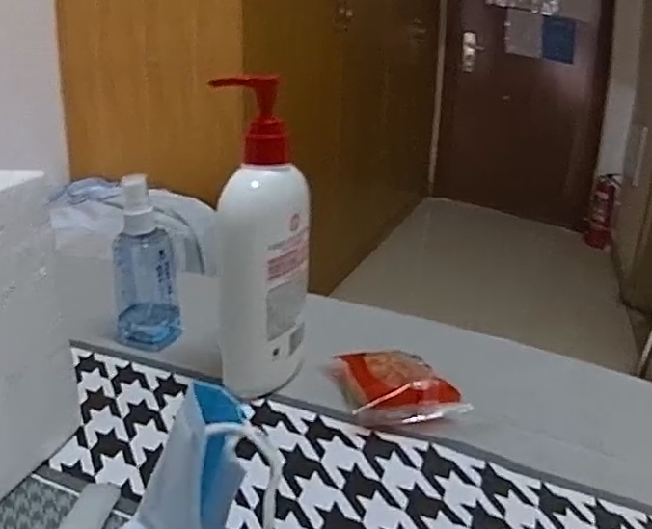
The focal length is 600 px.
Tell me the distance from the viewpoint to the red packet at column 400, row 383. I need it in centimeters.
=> About 35 cm.
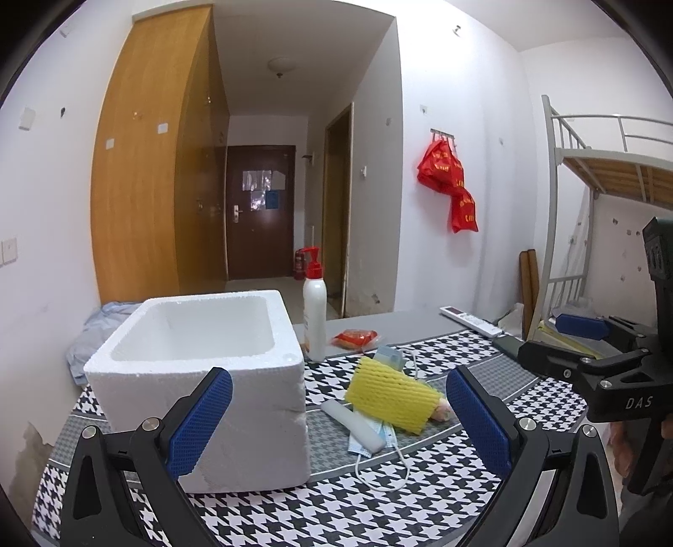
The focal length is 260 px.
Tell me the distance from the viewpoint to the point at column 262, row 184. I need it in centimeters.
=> About 349 cm.
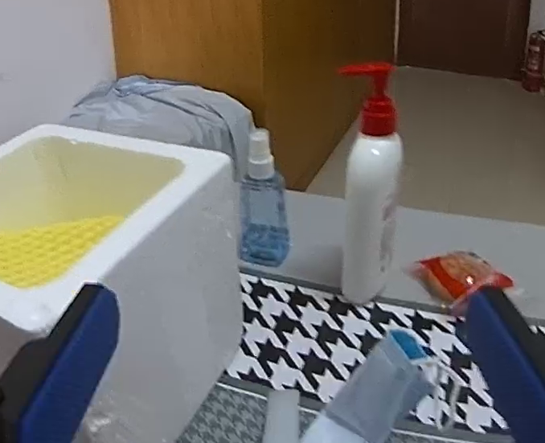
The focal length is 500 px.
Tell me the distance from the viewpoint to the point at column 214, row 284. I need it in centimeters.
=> About 32 cm.
